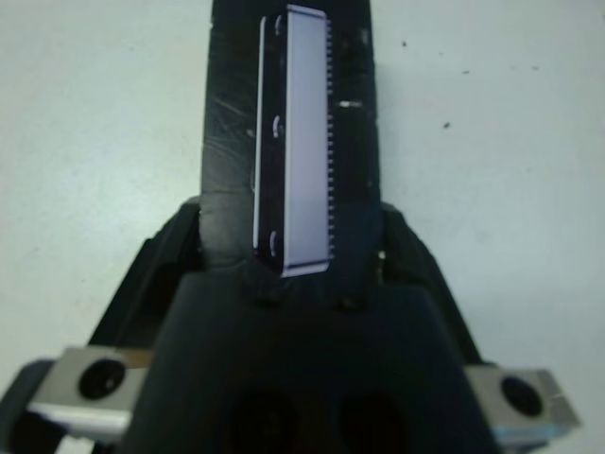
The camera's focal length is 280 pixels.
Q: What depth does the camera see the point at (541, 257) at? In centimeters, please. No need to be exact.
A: 11 cm
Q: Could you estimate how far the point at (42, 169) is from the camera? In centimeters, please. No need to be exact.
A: 12 cm
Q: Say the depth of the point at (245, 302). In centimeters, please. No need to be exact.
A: 5 cm
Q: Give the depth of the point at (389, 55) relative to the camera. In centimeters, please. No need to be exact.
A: 12 cm
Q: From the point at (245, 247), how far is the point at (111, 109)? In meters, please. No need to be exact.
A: 0.09 m
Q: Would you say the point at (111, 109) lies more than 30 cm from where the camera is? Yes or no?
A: no
